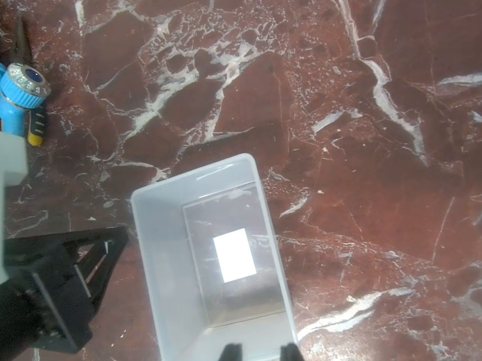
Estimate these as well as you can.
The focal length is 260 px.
Question: What gripper opening do I need for the white label, in mm? Roughly is fine. Write numbers in words.
Answer: Thirty-six millimetres.

